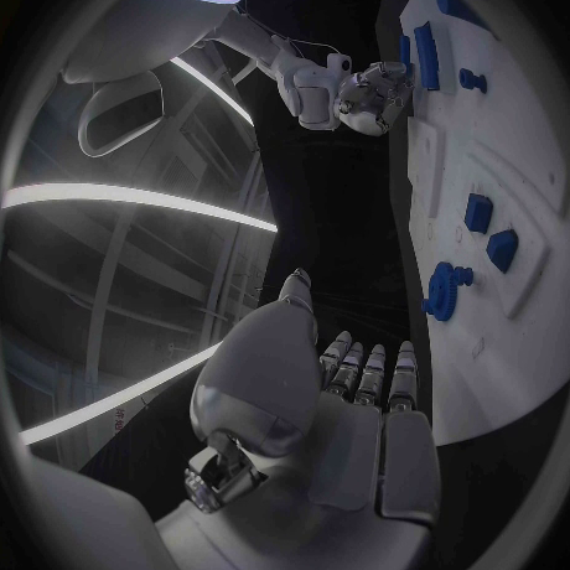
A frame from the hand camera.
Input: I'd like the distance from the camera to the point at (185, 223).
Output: 194.2 cm.
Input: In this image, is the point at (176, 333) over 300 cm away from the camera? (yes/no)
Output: No.
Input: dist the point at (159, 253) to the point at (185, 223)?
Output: 46.8 cm.
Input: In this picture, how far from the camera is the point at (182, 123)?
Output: 167.3 cm.
